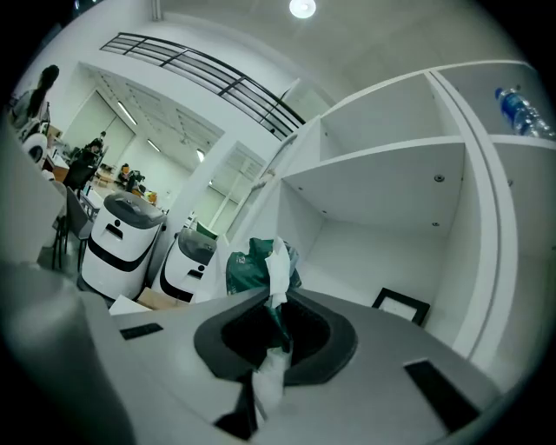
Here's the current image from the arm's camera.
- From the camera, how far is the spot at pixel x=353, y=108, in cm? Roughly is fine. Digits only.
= 31
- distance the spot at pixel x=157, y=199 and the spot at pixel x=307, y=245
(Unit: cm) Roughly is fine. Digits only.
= 655
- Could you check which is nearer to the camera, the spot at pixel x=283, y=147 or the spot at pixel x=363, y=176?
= spot at pixel x=363, y=176
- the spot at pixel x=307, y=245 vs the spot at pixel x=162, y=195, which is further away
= spot at pixel x=162, y=195
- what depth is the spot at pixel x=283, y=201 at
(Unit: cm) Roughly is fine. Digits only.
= 39
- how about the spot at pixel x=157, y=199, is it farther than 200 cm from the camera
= yes
